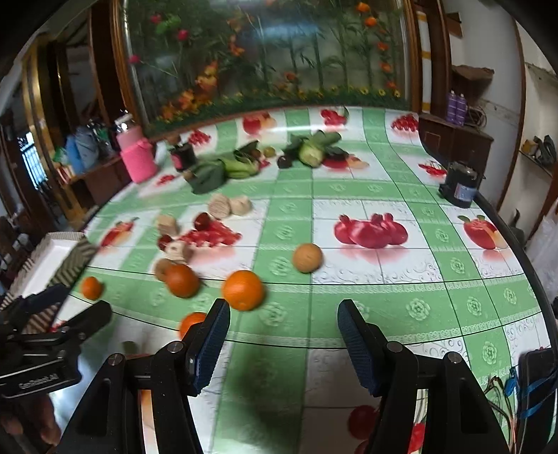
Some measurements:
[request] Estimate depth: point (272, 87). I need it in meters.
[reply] About 1.109 meters.
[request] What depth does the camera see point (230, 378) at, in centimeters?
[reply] About 12.7 centimeters.
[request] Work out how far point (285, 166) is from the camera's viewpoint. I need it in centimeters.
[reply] About 38.8 centimeters.
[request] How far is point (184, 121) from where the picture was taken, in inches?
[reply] About 46.6 inches.
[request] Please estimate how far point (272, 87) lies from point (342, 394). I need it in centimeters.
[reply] About 137.6 centimeters.
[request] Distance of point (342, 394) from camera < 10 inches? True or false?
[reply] True.
